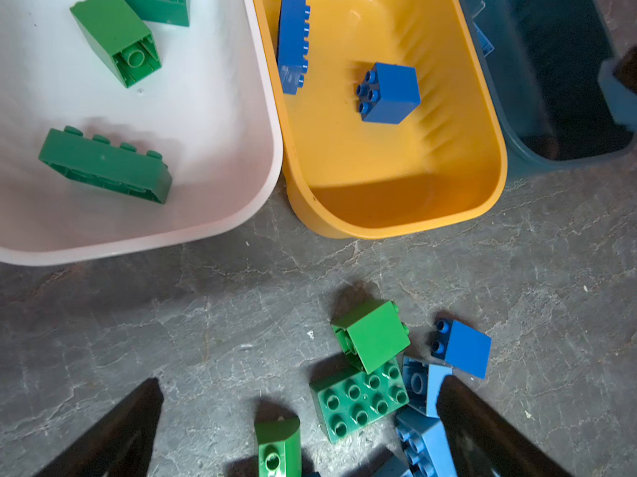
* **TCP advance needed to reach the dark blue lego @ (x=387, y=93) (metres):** 0.188
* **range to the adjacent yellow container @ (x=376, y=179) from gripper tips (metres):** 0.192
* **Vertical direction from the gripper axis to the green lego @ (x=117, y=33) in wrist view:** up
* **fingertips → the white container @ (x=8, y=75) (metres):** 0.253
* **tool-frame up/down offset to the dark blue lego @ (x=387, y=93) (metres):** 0.080 up
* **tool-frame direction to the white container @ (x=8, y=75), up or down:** up
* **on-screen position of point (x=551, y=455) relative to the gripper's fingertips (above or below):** below
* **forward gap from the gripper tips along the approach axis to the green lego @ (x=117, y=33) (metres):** 0.159
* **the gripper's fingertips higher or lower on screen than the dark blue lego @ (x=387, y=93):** lower
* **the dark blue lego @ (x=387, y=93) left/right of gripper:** right
